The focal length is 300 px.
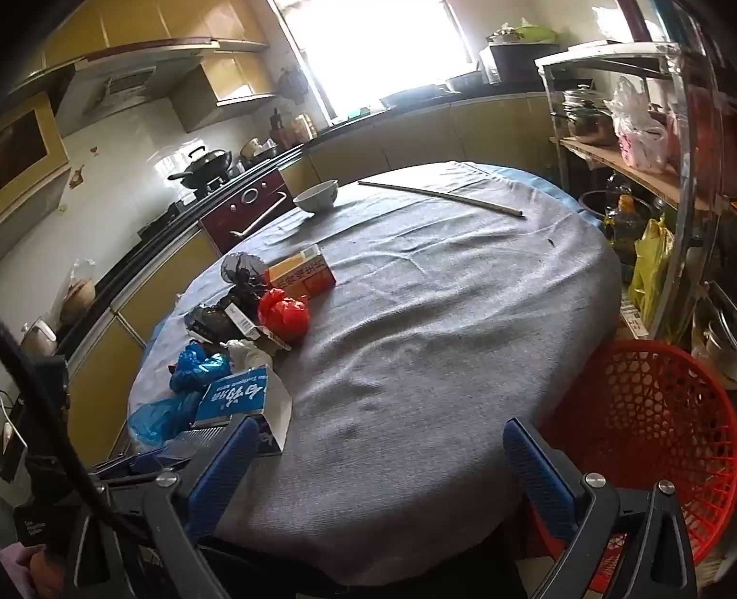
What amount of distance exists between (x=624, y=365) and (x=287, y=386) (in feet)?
1.122

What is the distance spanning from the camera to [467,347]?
22.0cm

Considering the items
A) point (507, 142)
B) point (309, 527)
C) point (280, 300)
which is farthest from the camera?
point (507, 142)

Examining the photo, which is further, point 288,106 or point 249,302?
point 288,106

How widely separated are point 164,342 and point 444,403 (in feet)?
1.827

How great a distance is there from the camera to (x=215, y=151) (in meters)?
1.214

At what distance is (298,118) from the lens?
5.863ft

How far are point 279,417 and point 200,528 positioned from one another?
0.175 m

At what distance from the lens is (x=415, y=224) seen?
43.8 centimetres

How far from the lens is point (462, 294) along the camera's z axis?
275 millimetres

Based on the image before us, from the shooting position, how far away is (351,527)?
14.5 cm

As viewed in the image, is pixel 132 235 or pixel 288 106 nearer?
pixel 132 235

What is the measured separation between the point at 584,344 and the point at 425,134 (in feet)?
4.969

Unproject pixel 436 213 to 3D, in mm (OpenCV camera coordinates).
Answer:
(106, -138, 446)

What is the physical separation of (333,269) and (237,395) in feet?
0.779

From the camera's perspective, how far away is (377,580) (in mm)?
134

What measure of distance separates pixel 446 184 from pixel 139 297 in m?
0.799

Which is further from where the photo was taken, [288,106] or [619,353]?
[288,106]

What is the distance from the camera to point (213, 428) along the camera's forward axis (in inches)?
8.12

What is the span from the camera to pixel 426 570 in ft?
0.443

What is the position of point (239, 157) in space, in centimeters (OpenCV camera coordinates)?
(-90.7, -102.2, 176.6)

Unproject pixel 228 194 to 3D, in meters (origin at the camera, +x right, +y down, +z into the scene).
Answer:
(-0.530, -0.410, 0.985)

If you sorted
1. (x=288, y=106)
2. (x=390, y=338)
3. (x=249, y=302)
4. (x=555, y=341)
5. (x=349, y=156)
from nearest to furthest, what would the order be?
1. (x=555, y=341)
2. (x=390, y=338)
3. (x=249, y=302)
4. (x=349, y=156)
5. (x=288, y=106)
